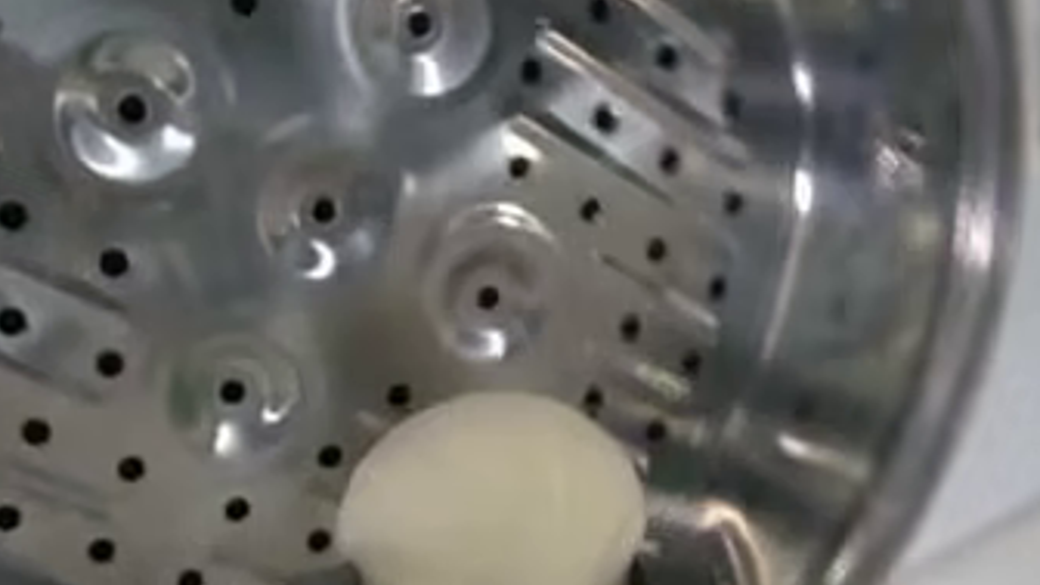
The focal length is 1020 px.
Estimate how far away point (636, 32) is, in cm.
27.4
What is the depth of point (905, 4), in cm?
24.4
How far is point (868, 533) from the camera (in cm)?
24.2
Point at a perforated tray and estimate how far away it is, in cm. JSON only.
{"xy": [171, 137], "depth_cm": 24.3}
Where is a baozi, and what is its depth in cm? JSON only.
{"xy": [487, 524], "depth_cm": 21.6}
